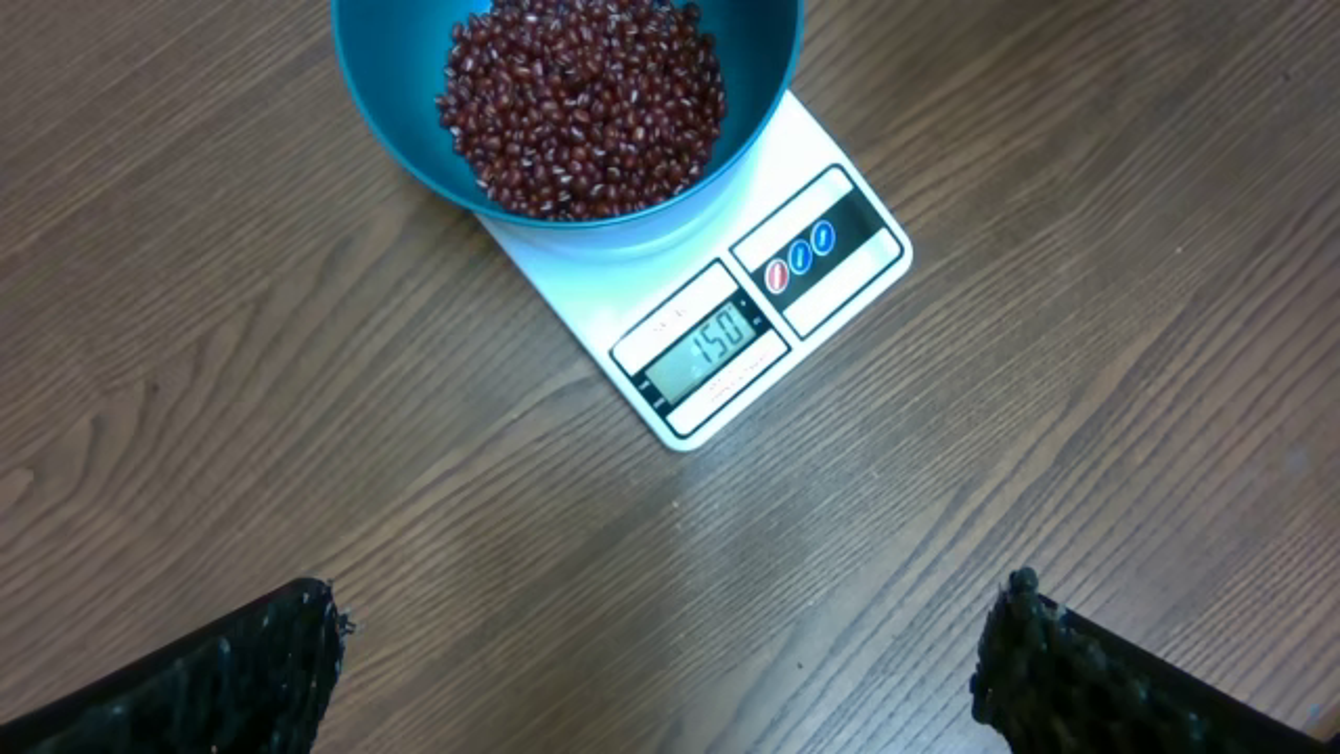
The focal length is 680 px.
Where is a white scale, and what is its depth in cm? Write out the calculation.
Pixel: (700, 294)
Opposite edges: (581, 340), (829, 138)
Size in pixels = √((829 − 581)² + (340 − 138)²) = 320 px
Real size ≈ 15.1 cm
Distance = focal length × real size ÷ size in pixels = 680 × 15.1 ÷ 320 = 32.1 cm
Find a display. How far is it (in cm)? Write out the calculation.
Pixel: (719, 338)
Opposite edges: (660, 388), (744, 317)
Size in pixels = √((744 − 660)² + (388 − 317)²) = 110 px
Real size ≈ 5.2 cm
Distance = focal length × real size ÷ size in pixels = 680 × 5.2 ÷ 110 = 32.1 cm
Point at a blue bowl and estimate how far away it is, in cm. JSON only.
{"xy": [392, 32], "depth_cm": 26.1}
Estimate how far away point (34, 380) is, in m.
0.32
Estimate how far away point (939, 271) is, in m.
0.34
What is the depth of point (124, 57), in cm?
33.7
